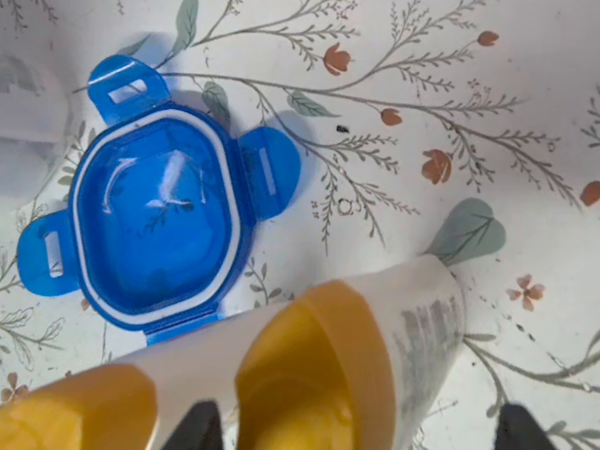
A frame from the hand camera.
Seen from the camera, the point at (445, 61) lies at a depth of 20.2 cm.
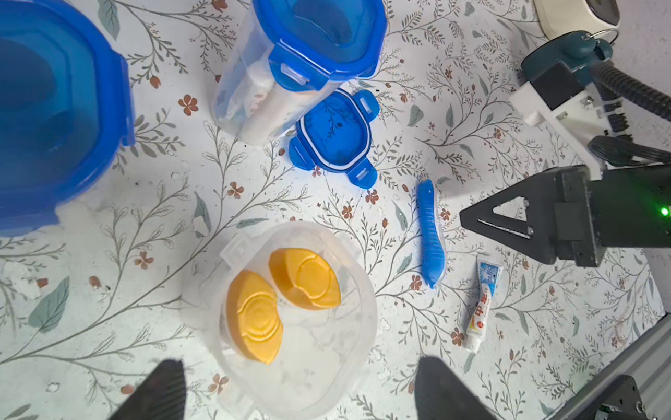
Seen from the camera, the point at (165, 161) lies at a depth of 26.6 cm.
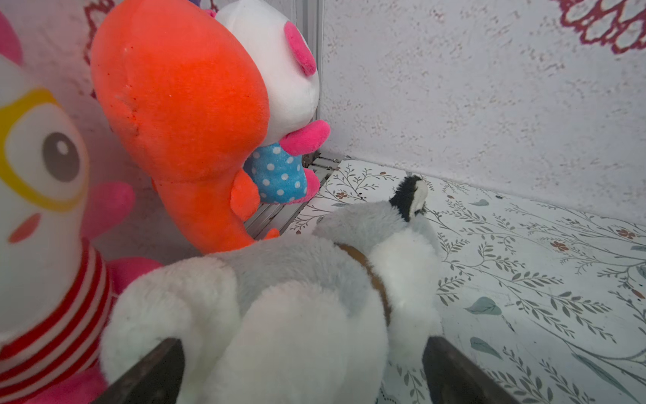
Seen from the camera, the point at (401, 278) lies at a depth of 15.7 cm.
